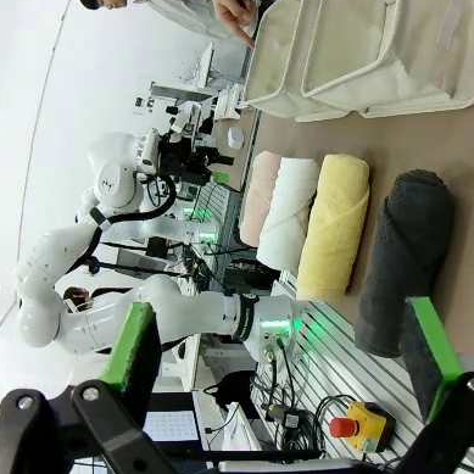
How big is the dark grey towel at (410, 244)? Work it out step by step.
Actual size ≈ 21.1 cm
Edges: (386, 356), (426, 171)
Apparent size = √((426 − 386)² + (356 − 171)²) = 189 px
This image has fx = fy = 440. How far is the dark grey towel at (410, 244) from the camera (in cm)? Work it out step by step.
Depth = focal length × actual size ÷ apparent size = 440 × 21.1 ÷ 189 = 49.1 cm
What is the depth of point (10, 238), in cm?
423.0
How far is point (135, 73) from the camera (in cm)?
449.4
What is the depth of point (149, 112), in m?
4.48
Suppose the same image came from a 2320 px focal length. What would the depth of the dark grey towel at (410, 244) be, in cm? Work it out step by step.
Depth = focal length × actual size ÷ apparent size = 2320 × 21.1 ÷ 189 = 259.0 cm
